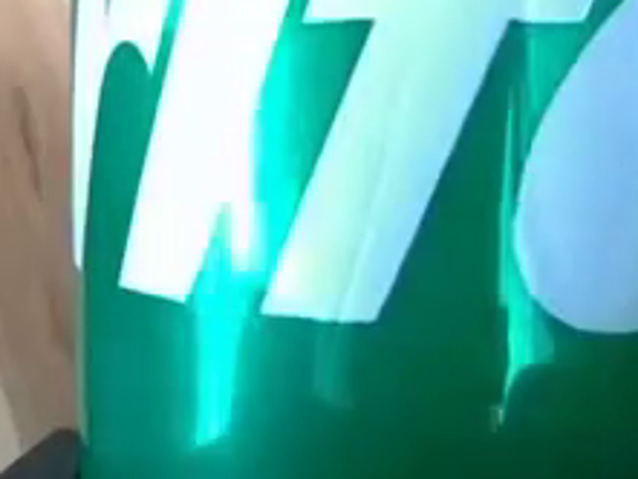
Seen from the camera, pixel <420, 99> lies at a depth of 2.6 inches.
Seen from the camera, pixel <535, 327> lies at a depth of 2.7 inches.
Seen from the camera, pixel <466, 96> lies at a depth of 2.6 inches.
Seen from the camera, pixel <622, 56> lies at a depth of 2.6 inches.
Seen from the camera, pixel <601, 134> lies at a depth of 2.6 inches.
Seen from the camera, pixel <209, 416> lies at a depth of 2.8 inches.
